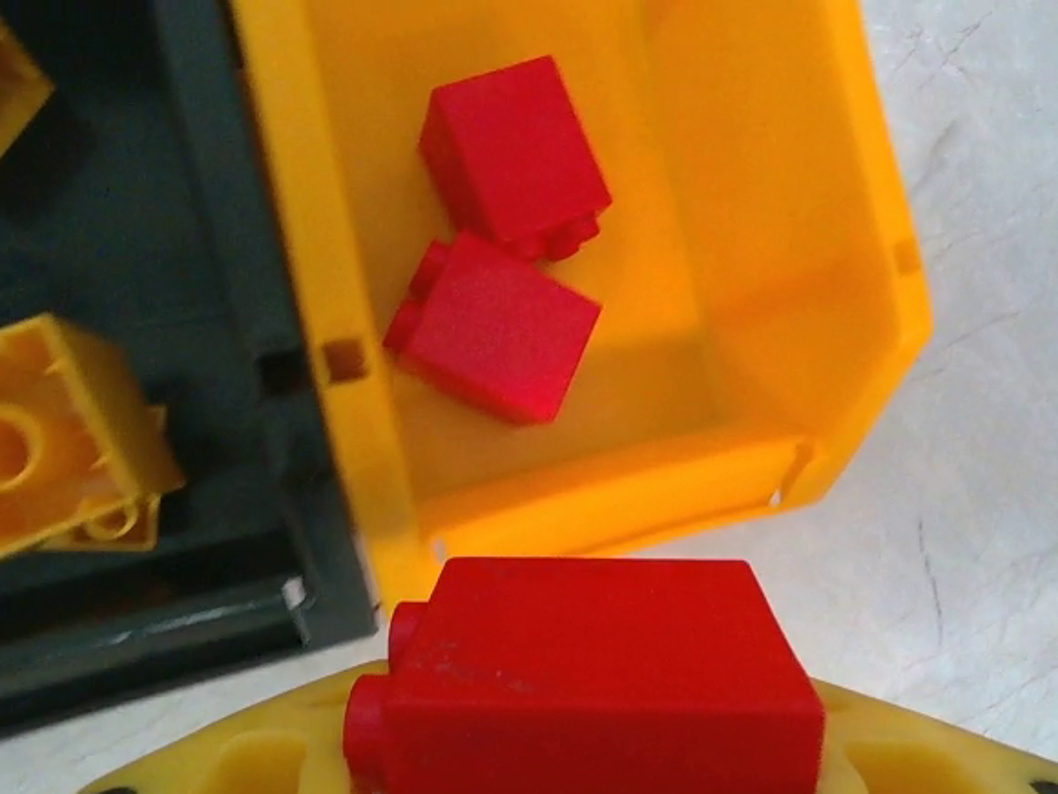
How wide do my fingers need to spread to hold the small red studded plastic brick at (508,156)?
41 millimeters

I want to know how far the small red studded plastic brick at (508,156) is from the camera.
166 millimeters

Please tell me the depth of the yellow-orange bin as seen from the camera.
187 millimeters

